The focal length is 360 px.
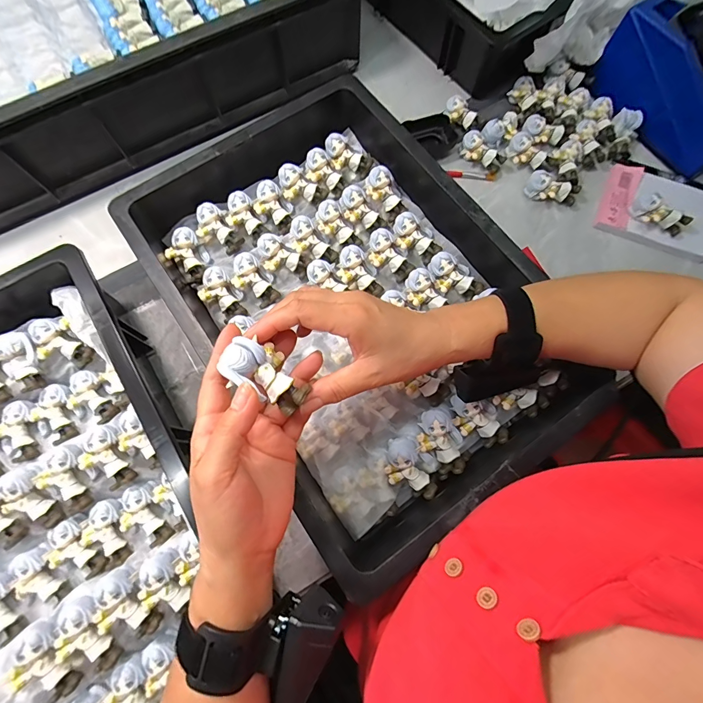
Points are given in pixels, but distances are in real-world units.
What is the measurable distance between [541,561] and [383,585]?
0.12 meters

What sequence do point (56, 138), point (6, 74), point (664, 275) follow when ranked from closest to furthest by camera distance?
point (664, 275)
point (56, 138)
point (6, 74)

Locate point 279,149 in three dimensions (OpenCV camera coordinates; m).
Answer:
(-0.090, -0.253, 0.456)

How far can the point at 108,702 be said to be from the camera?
1.012 ft

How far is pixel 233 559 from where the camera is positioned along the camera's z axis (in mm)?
207

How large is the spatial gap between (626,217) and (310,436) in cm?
43.2

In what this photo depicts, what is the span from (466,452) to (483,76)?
0.47 metres

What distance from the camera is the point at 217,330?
0.40 m

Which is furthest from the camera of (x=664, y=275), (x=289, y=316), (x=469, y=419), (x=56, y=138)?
(x=56, y=138)

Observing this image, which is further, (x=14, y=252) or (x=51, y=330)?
(x=14, y=252)

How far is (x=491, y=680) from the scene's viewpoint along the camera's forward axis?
0.584 feet

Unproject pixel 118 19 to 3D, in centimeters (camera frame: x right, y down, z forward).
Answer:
(-30.1, -43.0, 47.1)

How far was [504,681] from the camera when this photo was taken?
17.7cm

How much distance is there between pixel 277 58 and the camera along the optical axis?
0.46 m

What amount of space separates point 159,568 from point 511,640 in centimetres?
27.1

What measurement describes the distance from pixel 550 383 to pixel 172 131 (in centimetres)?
54.2

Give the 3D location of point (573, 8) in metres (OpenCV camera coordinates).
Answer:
(0.253, -0.391, 0.414)

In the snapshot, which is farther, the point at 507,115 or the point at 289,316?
the point at 507,115

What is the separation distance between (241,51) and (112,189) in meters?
0.24

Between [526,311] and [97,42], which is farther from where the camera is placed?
[97,42]

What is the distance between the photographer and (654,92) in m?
0.40

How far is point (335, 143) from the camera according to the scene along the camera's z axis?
431 millimetres

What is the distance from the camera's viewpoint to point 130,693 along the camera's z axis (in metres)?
0.30
